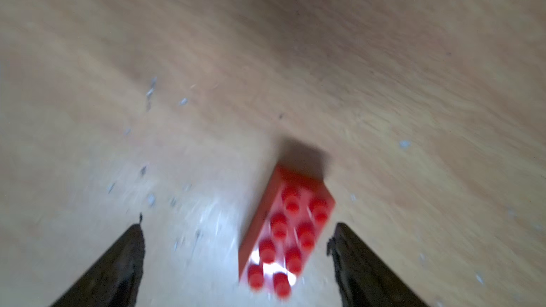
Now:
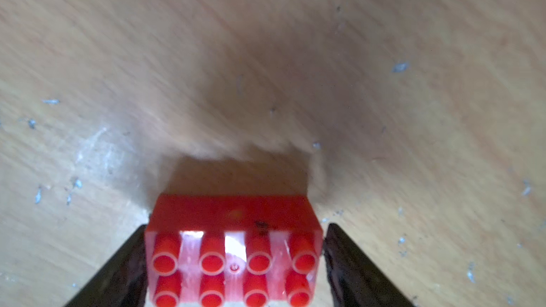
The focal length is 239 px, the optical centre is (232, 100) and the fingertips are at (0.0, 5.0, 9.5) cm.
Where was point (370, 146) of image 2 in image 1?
[390, 193]
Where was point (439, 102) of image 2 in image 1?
[434, 162]
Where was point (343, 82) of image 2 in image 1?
[367, 157]
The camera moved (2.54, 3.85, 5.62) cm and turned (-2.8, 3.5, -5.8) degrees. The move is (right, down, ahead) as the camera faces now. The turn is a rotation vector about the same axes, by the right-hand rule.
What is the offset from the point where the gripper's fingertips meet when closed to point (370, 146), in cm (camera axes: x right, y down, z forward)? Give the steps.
Same point in image 1: (390, 193)
Lens distortion: small, but non-square pixels can throw off triangulation
Depth by eye ≈ 9.9 cm
Right of the camera = (x − centre x) × depth / focal length = (370 − 232) × 9.9 / 239 = 5.7 cm
Down from the camera = (y − centre y) × depth / focal length = (146 − 100) × 9.9 / 239 = 1.9 cm
From the fingertips = (right, down, depth) − fingertips = (5.7, 1.9, 9.9) − (0.0, 5.0, 9.5) = (5.7, -3.1, 0.4) cm
If I closed now, would that point be between the fingertips? no
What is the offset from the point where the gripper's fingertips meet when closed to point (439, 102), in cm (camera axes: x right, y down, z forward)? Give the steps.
Same point in image 1: (434, 162)
Lens distortion: small
Corrected for the turn = (434, 162) rotated by (2.8, -3.5, 5.8) degrees = (402, 165)
Shift in y = 165 − 102 = 63 px
Pixels from centre = 165 − 100 = 65 px
Depth = (focal length × move down − pixels from centre × move ahead) / shift = (239 × 3.85 − 65 × 5.62) / 63 = (920.15 − 365.3) / 63 = 554.85 / 63 = 8.8 cm
Right of the camera = (x − centre x) × depth / focal length = (439 − 232) × 8.8 / 239 = 7.6 cm
Down from the camera = (y − centre y) × depth / focal length = (102 − 100) × 8.8 / 239 = 0.1 cm
From the fingertips = (right, down, depth) − fingertips = (7.6, 0.1, 8.8) − (0.0, 5.0, 9.5) = (7.6, -4.9, -0.7) cm
If I closed now, would that point be between the fingertips? no
